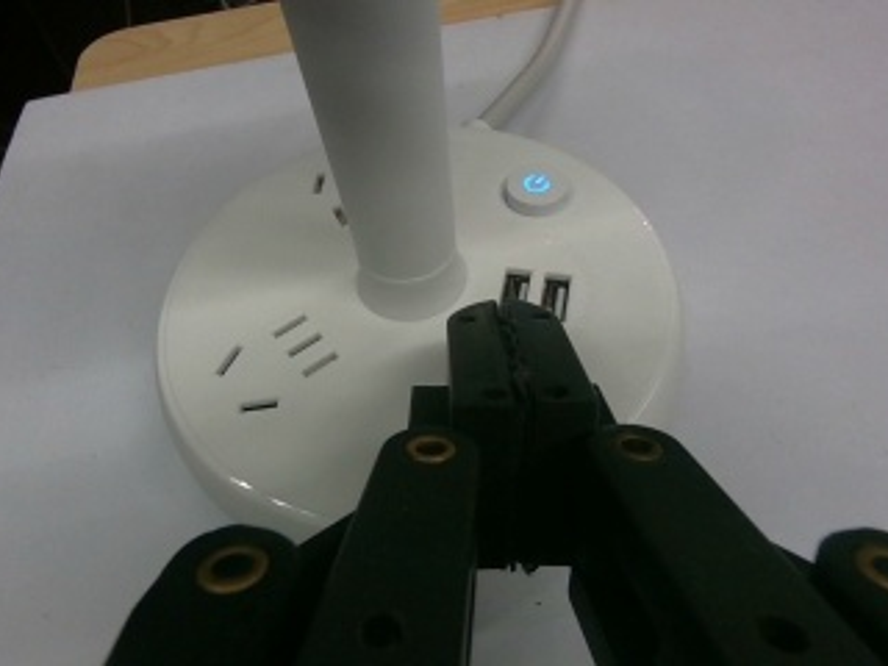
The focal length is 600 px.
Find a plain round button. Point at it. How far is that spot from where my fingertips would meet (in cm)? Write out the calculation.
Where the fingertips would meet: at (492, 373), depth ≈ 11.4 cm
Plain round button: at (536, 187), depth ≈ 14.8 cm
Ahead = object depth - fingertip depth = 14.8 - 11.4 = 3.4 cm
Right of the fingertips ≈ 1.4 cm
Down from the fingertips ≈ -4.3 cm
Straight-line distance = √(ahead² + right² + down²) = √(3.4² + 1.4² + (-4.3)²) = 5.7 cm
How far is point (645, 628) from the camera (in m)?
0.060
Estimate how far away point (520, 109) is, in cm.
21.9
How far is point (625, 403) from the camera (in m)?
0.116
